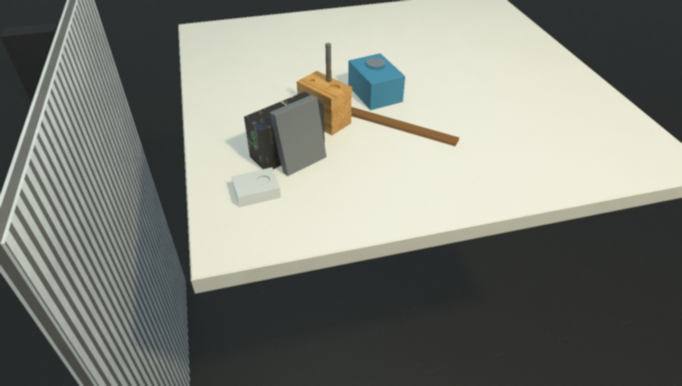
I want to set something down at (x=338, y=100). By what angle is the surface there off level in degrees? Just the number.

89

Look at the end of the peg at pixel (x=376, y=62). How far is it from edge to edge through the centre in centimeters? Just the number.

3

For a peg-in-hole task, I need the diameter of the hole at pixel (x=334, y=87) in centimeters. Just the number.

2

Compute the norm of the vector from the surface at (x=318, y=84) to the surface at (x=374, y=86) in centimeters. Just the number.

10

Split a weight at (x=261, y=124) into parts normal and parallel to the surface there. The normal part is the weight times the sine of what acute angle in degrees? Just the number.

89

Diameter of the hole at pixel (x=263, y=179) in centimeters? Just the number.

2

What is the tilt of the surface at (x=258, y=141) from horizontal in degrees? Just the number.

90

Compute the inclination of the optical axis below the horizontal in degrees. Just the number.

42

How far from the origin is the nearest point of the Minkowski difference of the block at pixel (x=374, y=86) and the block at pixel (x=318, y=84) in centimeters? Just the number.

5

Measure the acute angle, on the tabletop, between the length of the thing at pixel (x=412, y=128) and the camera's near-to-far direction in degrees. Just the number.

62

